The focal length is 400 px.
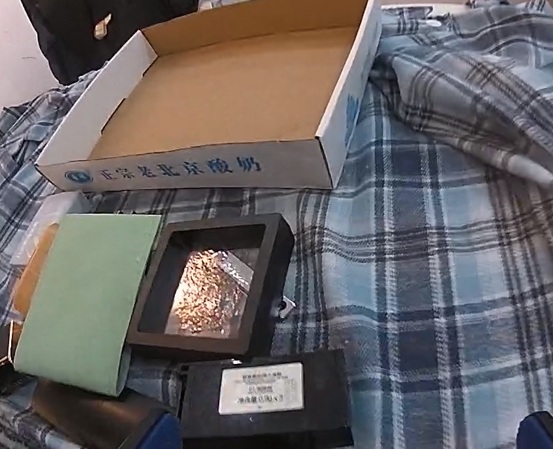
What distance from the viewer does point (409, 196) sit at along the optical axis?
197mm

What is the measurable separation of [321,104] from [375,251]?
0.126 m

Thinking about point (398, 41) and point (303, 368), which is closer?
point (303, 368)

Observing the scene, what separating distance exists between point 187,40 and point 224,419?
0.357 m

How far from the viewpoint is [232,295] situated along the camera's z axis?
0.605 feet

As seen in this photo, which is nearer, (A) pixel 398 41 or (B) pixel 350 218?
(B) pixel 350 218

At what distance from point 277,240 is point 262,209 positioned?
0.146 feet

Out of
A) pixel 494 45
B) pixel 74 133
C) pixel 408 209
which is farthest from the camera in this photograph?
pixel 74 133

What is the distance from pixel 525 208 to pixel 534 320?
0.061 m

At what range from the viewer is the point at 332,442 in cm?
12.5

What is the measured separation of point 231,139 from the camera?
0.887 feet

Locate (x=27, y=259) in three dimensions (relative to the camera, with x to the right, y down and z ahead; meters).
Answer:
(-0.177, 0.016, 0.244)

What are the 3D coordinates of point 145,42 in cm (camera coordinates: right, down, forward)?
(-14.1, -19.2, 37.7)

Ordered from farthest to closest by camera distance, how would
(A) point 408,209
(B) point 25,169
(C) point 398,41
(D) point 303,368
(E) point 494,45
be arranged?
(B) point 25,169 > (C) point 398,41 > (E) point 494,45 > (A) point 408,209 > (D) point 303,368

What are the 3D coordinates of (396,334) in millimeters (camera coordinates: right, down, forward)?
(48, 44, 153)

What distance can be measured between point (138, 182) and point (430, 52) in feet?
0.726

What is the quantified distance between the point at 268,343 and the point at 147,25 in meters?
1.488

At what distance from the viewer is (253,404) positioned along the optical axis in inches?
5.23

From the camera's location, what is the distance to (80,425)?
163 mm

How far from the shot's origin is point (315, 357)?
0.469 ft

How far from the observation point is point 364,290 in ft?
0.545

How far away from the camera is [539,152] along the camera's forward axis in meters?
0.160

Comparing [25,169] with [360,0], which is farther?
[25,169]
